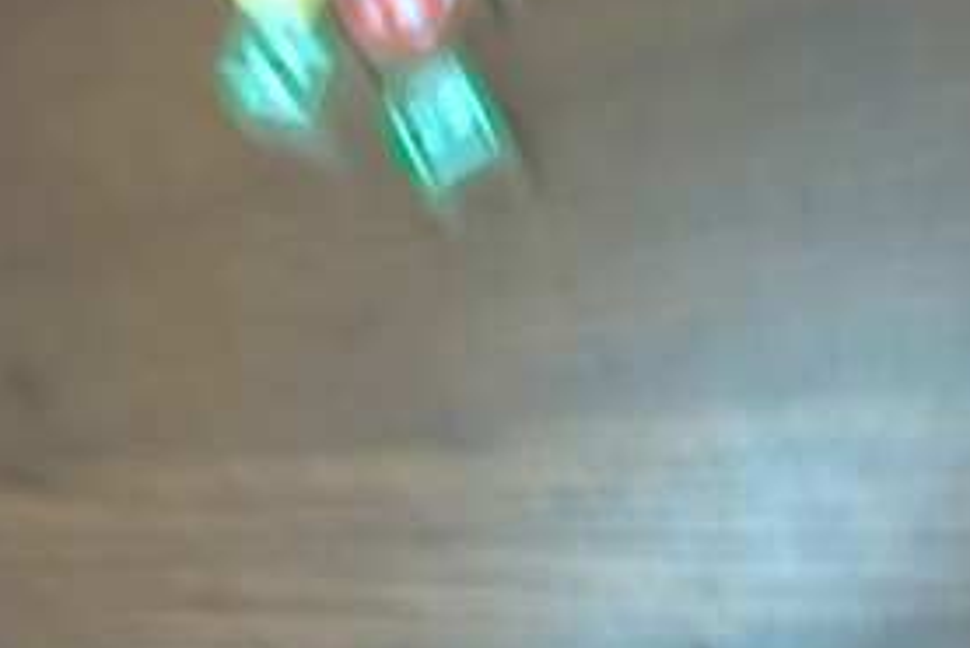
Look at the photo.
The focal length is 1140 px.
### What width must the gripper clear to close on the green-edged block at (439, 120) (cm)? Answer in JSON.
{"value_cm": 2.9}

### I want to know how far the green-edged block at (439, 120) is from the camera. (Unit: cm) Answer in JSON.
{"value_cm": 30.7}

